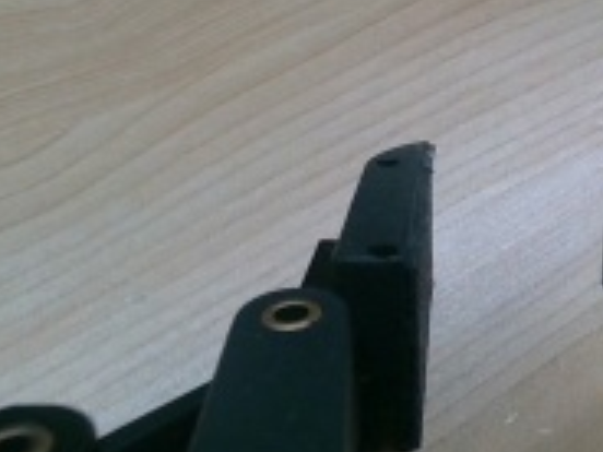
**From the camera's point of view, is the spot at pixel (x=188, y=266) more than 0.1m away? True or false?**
True

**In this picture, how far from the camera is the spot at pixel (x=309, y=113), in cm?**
I'd estimate 19.6cm.

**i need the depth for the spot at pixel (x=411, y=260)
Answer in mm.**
It's about 76mm away.

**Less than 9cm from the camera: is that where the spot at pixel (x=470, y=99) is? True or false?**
False

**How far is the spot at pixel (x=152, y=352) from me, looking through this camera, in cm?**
Roughly 16.5cm.

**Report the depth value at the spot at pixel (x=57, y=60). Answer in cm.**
Roughly 21.7cm from the viewpoint.

